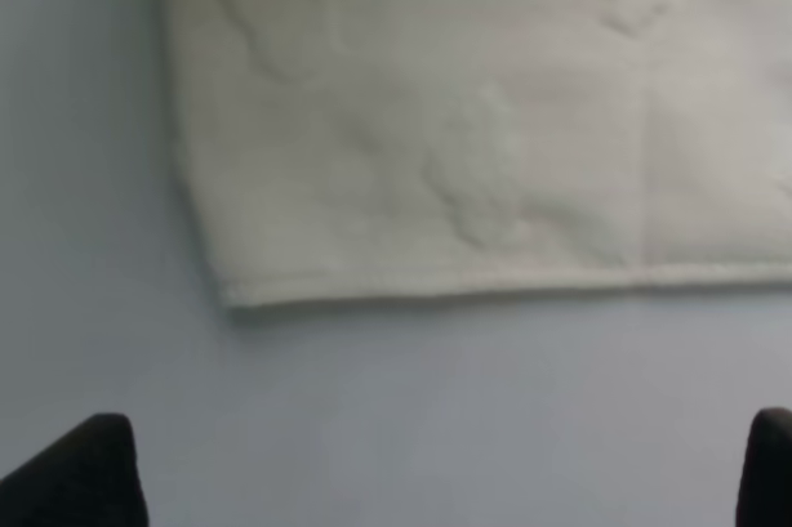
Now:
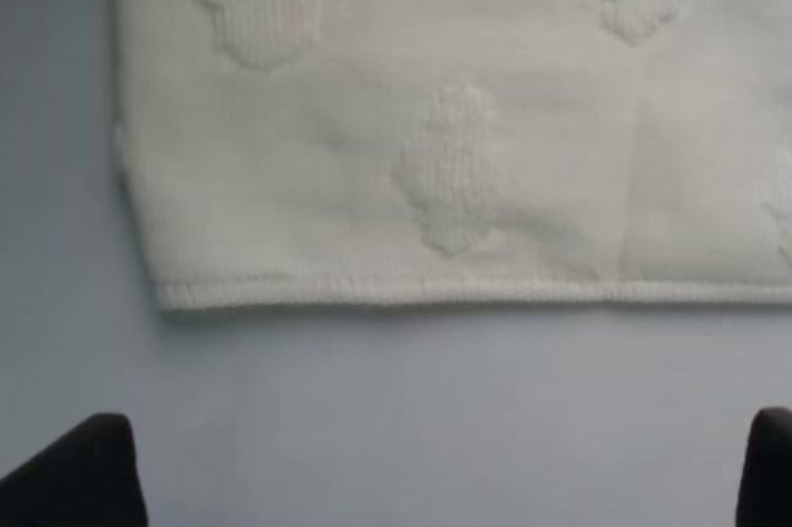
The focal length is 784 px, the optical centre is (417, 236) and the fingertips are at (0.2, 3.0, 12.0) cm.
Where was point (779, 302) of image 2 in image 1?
out of view
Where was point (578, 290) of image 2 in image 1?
[606, 276]
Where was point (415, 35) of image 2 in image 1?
[429, 42]
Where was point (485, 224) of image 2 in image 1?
[512, 216]
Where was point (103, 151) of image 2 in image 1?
[164, 164]
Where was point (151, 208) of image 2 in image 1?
[209, 213]
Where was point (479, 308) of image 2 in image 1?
[514, 296]
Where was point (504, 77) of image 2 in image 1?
[515, 77]
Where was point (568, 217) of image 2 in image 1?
[587, 205]
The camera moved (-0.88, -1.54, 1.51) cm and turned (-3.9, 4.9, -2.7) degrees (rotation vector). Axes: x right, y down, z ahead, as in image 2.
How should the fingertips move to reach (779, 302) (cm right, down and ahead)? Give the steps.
In image 1: out of view, so can't triangulate
Estimated depth ≈ 19.7 cm
Right of the camera = (x − centre x) × depth ÷ focal length = (779 − 417) × 19.7 ÷ 784 = 9.1 cm
Down from the camera = (y − centre y) × depth ÷ focal length = (302 − 236) × 19.7 ÷ 784 = 1.7 cm
From the fingertips = (right, down, depth) − fingertips = (9.1, 1.7, 19.7) − (0.2, 3.0, 12.0) = (8.9, -1.3, 7.7) cm
Would closing now pinch that exact spot? no
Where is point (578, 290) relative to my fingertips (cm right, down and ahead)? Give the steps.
In image 1: (606, 276)
Lens distortion: small
Corrected for the turn = (606, 276) rotated by (3.9, -4.9, 2.7) degrees = (535, 230)
Parallax in y = 230 − 290 = -60 px
Pixels from centre = 230 − 236 = -6 px
Depth = (focal length × move down − pixels from centre × move ahead) ÷ parallax = (784 × (-1.54) − (-6) × 1.51) ÷ (-60) = (-1207.36 − (-9.06)) ÷ (-60) = -1198.3 ÷ (-60) = 20.0 cm
Right of the camera = (x − centre x) × depth ÷ focal length = (578 − 417) × 20.0 ÷ 784 = 4.1 cm
Down from the camera = (y − centre y) × depth ÷ focal length = (290 − 236) × 20.0 ÷ 784 = 1.4 cm
From the fingertips = (right, down, depth) − fingertips = (4.1, 1.4, 20.0) − (0.2, 3.0, 12.0) = (3.9, -1.6, 8.0) cm
Would closing now pinch that exact spot? no
